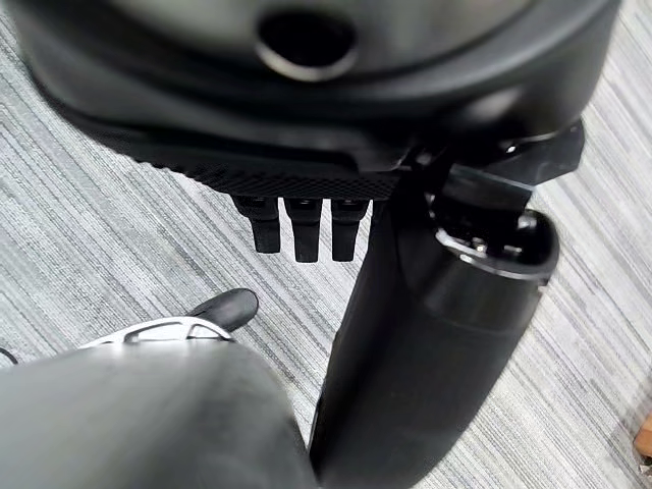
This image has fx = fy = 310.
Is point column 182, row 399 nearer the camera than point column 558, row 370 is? Yep.
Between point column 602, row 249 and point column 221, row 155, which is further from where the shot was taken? Point column 602, row 249.
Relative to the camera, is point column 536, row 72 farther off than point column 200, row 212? Nope.
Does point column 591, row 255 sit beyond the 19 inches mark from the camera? Yep.
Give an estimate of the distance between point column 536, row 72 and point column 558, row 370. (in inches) 33.9 inches.
